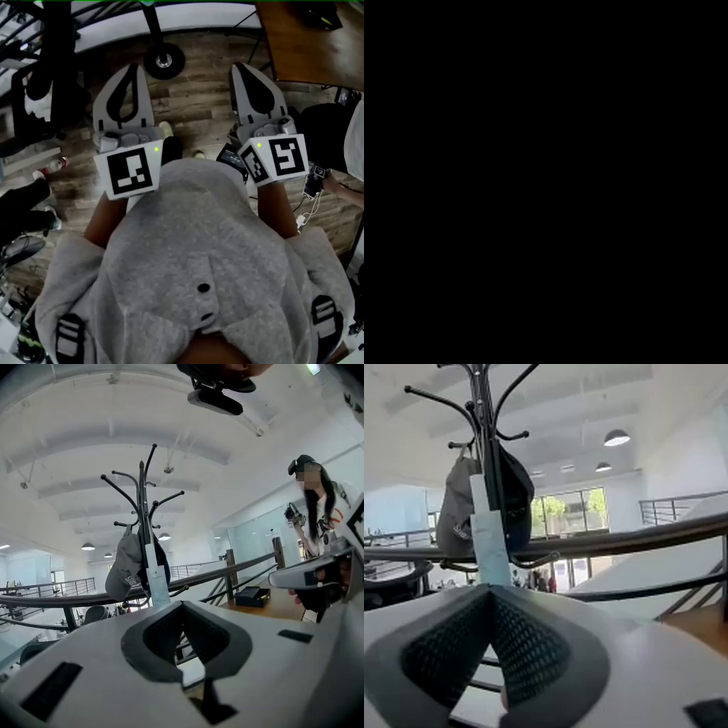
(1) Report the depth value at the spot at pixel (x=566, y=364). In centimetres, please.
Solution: 286.6 cm.
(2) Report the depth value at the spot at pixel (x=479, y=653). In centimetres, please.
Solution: 10.3 cm.
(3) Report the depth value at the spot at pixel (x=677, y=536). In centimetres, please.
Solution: 78.8 cm.
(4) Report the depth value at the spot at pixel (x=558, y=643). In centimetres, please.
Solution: 7.7 cm.
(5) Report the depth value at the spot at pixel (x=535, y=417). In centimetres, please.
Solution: 432.8 cm.
